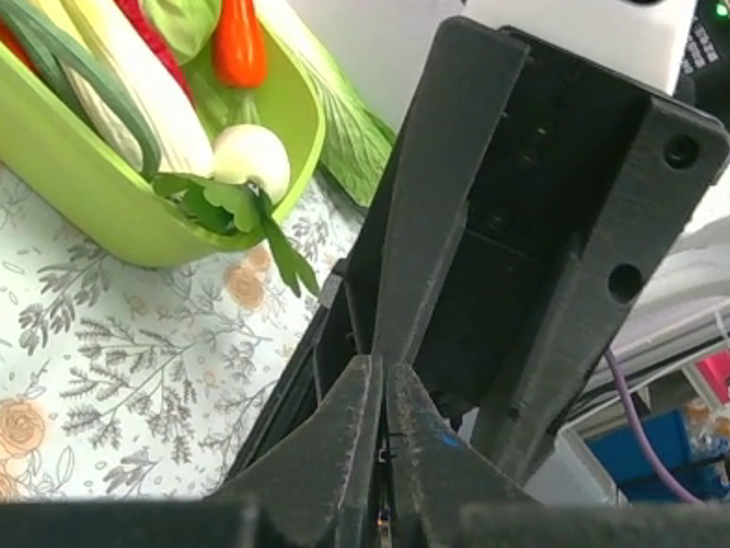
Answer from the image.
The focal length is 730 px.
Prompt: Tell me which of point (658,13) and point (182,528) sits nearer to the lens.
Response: point (182,528)

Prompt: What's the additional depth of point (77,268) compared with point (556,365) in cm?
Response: 29.1

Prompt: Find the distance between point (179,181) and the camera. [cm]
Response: 40.9

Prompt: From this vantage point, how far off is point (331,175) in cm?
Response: 76.1

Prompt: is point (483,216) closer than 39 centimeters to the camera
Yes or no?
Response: Yes

